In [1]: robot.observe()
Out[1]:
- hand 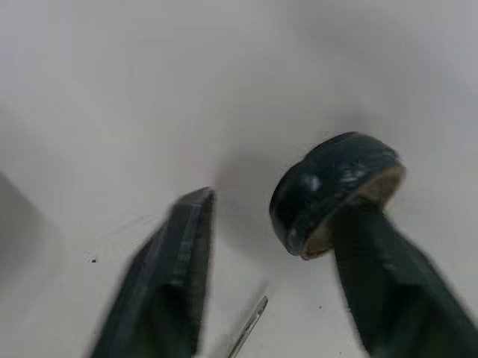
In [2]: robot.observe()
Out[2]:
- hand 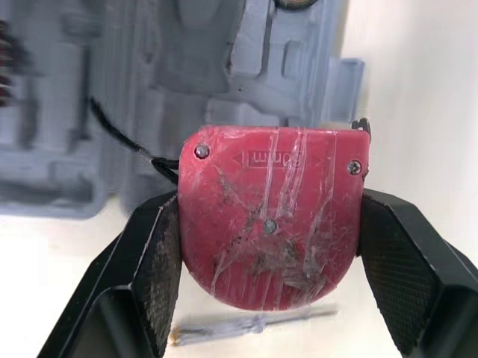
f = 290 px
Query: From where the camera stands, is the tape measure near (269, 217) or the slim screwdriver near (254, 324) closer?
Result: the tape measure
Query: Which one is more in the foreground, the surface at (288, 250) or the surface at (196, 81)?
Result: the surface at (288, 250)
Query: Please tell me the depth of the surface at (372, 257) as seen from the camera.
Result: 82 millimetres
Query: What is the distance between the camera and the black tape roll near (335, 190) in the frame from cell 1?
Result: 76 millimetres
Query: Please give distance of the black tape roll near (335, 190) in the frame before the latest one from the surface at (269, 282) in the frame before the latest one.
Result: 46 millimetres
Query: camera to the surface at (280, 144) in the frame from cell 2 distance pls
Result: 85 millimetres
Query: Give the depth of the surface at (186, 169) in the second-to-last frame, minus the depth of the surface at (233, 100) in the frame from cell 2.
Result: -82 millimetres
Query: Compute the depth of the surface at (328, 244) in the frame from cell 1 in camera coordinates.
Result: 94 millimetres
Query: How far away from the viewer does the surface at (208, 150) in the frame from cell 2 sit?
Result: 86 millimetres
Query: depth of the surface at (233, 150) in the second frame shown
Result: 86 millimetres
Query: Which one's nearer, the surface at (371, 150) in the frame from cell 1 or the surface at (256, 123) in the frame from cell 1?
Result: the surface at (371, 150) in the frame from cell 1
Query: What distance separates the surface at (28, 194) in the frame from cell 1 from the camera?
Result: 104 millimetres
